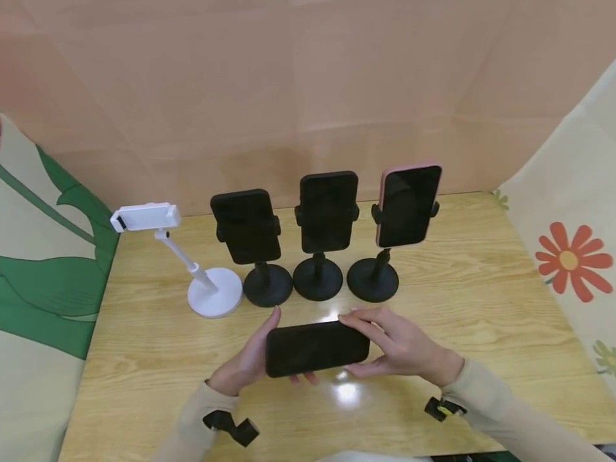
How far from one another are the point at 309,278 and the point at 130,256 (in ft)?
1.51

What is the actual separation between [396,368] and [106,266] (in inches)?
27.51

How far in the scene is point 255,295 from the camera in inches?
27.03

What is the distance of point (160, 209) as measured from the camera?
375 millimetres

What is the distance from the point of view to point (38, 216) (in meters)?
0.54

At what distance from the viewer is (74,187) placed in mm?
641

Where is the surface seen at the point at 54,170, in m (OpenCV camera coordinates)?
(-0.518, -0.137, 0.596)

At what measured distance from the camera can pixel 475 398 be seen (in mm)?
376

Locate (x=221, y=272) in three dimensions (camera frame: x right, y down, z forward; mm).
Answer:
(-199, 105, 690)

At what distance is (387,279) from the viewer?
0.69 m

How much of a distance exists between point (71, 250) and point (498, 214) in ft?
3.34

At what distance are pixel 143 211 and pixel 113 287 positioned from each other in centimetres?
45.1

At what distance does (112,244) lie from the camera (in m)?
0.75

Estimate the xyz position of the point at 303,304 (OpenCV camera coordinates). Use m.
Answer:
(-0.011, 0.178, 0.672)

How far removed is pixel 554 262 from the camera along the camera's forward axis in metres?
0.68

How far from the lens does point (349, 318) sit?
40.2 centimetres

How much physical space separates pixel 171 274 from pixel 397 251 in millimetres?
555
